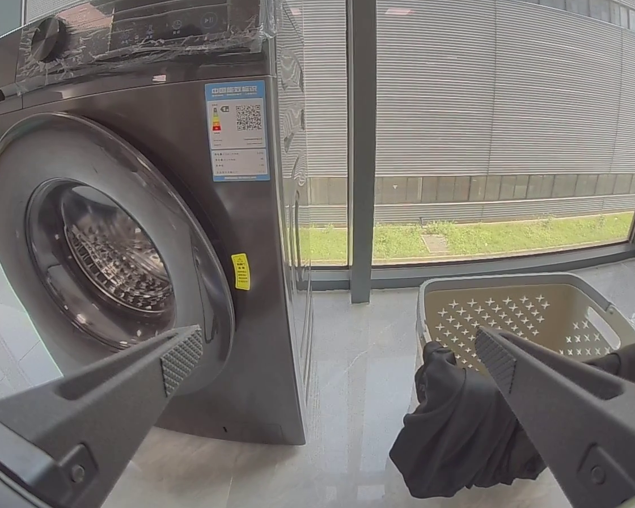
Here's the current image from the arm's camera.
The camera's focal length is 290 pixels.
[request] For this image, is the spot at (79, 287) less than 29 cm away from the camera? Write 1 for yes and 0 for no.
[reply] 0
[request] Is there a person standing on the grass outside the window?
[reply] No, there is nobody on the grass.
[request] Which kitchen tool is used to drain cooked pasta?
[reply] A colander
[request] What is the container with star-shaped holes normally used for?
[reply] Holding laundry
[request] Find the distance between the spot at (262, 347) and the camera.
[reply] 44.8 cm
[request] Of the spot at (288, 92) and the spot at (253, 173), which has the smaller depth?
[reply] The spot at (253, 173)
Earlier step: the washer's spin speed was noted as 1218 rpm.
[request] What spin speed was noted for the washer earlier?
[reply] The spin speed noted earlier was 1218 rpm.
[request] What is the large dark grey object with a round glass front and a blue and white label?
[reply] It is a front-loading washing machine.
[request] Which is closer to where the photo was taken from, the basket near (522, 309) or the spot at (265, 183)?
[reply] The spot at (265, 183)
